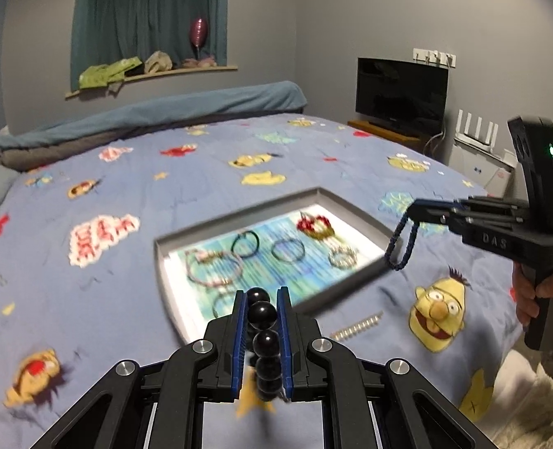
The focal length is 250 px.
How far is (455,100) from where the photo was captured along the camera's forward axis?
1.102 meters

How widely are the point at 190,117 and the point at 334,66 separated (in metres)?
1.561

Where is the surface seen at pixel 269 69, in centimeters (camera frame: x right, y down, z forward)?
(-5.6, -162.3, 229.8)

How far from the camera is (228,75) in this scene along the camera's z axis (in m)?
2.129

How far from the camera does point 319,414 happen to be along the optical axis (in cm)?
17.8

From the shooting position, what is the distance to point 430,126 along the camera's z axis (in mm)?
1261

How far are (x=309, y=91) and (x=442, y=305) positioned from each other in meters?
2.534

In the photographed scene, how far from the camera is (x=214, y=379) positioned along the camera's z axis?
6.5 cm

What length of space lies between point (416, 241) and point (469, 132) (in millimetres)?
1264

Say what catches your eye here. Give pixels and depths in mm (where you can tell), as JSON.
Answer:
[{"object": "white router", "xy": [475, 139]}, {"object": "pearl string", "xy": [358, 328]}, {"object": "black television", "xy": [401, 93], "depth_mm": 1344}, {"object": "blue bracelet", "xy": [401, 247]}]

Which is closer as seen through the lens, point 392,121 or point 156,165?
point 156,165

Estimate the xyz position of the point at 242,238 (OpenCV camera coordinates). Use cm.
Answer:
(-5.1, 2.2, 37.9)

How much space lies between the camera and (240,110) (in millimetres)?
1192

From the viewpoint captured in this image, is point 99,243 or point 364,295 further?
point 99,243

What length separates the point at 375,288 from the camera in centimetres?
28.9

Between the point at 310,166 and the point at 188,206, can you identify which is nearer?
the point at 188,206

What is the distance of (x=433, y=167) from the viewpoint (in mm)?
688

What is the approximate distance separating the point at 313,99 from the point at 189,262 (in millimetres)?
2423
